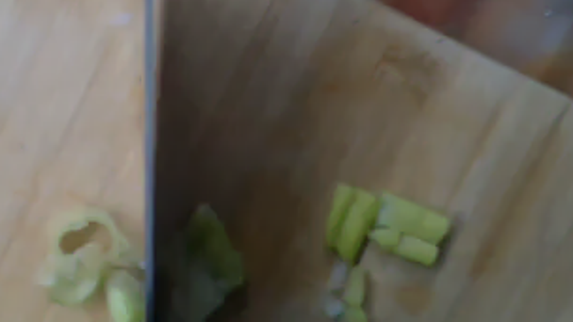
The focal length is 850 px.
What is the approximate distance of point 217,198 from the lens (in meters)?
0.283

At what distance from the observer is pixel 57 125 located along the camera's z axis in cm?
27.0

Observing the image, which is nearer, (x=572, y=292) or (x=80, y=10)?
(x=80, y=10)

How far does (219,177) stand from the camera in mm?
282

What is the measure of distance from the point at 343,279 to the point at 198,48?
92 millimetres

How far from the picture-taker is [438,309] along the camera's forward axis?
0.989 feet

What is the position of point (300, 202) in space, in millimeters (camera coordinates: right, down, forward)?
(5, 14, 287)

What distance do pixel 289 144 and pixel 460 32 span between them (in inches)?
2.78

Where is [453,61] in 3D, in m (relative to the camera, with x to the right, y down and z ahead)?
(0.053, -0.033, 0.284)

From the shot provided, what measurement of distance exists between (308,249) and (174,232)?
4.6 centimetres

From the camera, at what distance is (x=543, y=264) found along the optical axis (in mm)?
302

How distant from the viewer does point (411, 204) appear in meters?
0.288

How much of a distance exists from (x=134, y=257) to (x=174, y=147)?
0.130ft

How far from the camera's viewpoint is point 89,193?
277 mm

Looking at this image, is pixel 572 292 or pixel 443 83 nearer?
pixel 443 83

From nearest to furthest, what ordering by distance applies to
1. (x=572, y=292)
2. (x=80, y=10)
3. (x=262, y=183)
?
(x=80, y=10), (x=262, y=183), (x=572, y=292)

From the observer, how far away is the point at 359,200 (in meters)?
0.286

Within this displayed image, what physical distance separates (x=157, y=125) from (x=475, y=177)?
10.6 centimetres

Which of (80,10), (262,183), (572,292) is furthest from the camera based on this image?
(572,292)

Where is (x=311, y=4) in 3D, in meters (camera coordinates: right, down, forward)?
(0.008, -0.050, 0.273)

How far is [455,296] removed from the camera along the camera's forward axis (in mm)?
301

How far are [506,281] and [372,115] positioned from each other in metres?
0.073
